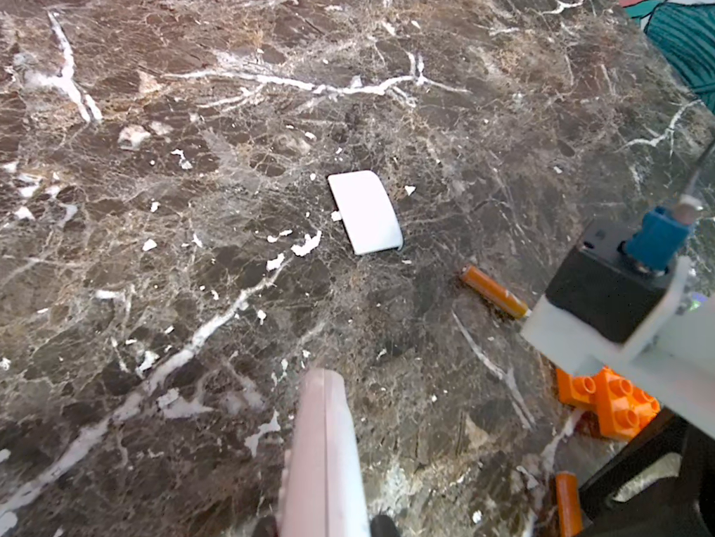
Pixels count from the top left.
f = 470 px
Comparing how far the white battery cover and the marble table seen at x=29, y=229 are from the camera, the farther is the white battery cover.
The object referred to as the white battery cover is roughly 0.048 m long.
